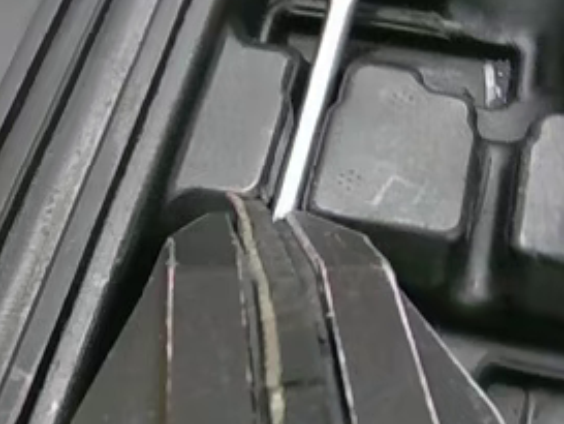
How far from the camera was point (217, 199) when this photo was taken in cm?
11.3

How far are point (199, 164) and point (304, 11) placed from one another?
4.0 cm

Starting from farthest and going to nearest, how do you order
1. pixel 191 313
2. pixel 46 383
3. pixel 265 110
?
pixel 265 110
pixel 46 383
pixel 191 313

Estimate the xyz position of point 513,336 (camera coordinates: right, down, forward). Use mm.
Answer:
(32, 17, 114)

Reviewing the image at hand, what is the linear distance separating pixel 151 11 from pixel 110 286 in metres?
0.047

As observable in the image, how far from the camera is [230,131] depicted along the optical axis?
0.120 m

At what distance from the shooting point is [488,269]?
0.113 metres

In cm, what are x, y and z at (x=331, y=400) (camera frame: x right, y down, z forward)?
(0.4, 1.4, 6.3)

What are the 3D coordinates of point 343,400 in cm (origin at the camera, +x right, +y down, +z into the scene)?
(0.5, 1.4, 6.3)

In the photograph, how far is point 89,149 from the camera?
0.114m

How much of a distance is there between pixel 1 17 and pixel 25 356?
5.8 centimetres

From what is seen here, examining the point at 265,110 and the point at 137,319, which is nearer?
the point at 137,319

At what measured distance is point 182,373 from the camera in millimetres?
63

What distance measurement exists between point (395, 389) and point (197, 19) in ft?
0.263

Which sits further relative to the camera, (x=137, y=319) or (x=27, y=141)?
(x=27, y=141)

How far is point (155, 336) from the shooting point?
7.0cm

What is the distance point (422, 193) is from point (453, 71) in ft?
0.120

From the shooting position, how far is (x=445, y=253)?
0.111 meters

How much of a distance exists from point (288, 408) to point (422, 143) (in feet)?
0.211

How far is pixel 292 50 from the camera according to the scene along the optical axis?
0.128 meters

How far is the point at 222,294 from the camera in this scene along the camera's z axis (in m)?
0.073

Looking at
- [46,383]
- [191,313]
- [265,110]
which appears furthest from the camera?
[265,110]

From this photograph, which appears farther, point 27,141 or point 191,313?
point 27,141
